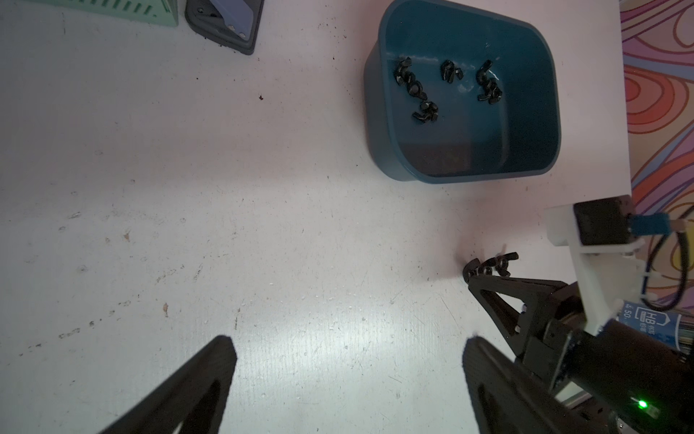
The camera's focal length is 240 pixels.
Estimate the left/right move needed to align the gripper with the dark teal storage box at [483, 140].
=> Around 7.4 in right.
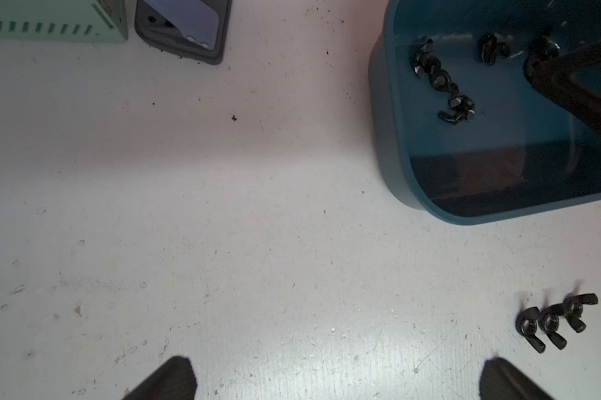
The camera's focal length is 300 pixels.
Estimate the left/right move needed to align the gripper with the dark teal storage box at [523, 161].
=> Around 7.2 in right.
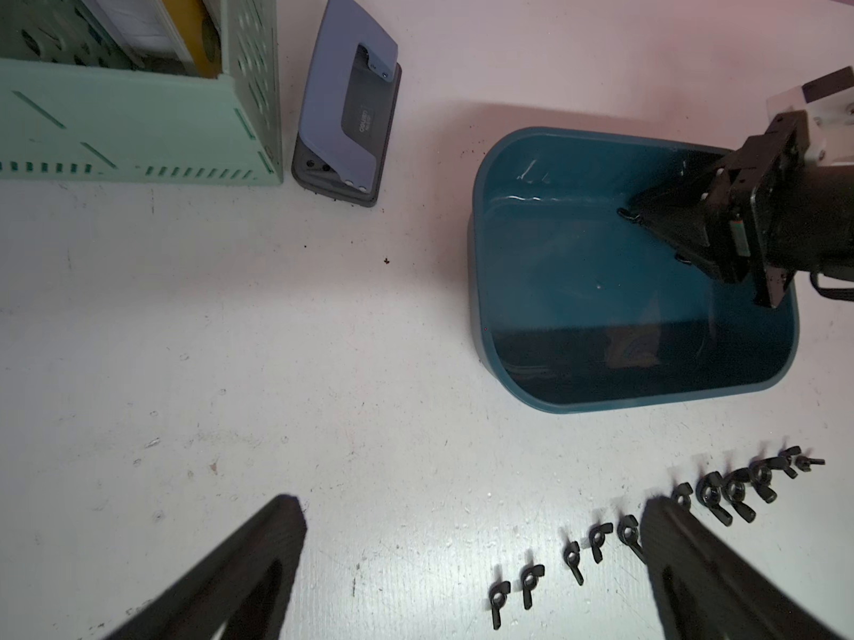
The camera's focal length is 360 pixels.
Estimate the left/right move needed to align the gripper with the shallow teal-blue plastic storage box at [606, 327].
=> Around 4.3 in right.
